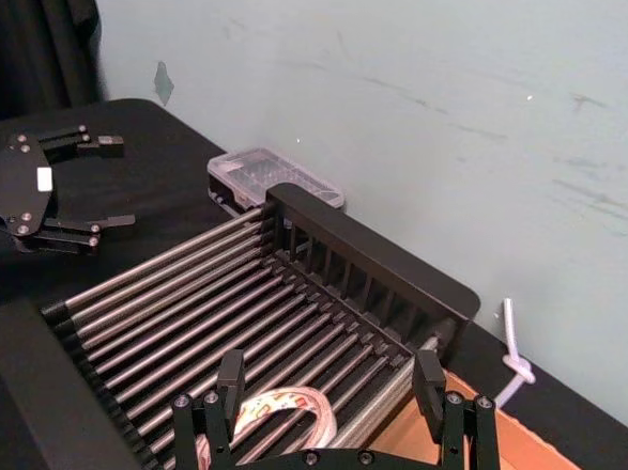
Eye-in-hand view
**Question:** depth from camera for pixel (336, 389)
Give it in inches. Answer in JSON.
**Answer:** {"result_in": 13.0}

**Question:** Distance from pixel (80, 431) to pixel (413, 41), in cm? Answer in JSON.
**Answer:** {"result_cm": 35.6}

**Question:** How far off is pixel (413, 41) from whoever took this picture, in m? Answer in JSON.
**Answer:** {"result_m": 0.348}

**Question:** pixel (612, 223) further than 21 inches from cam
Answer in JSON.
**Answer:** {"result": false}

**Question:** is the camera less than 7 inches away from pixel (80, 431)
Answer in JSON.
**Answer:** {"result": false}

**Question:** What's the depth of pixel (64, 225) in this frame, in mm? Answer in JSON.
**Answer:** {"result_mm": 294}

